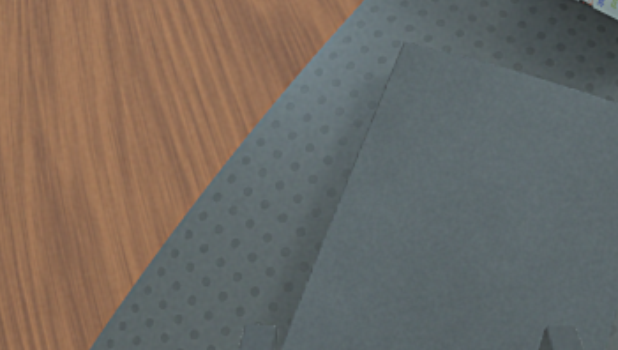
1. In this picture, how far from the camera is the box at column 472, row 258? Roughly is fine.
165 millimetres.
2. In this picture, how far from the camera is the spot at pixel column 36, row 27? Roughly is fine.
287 millimetres.
3. In this picture, how far from the camera is the spot at pixel column 297, row 152? Roughly is fine.
215 millimetres.
4. In this picture, how far from the camera is the spot at pixel column 18, row 52? Roughly is fine.
284 millimetres.
5. In this picture, how far from the camera is the spot at pixel column 7, row 214? Roughly is fine.
248 millimetres.
6. In this picture, how far from the camera is the spot at pixel column 251, row 228? Roughly is fine.
210 millimetres.
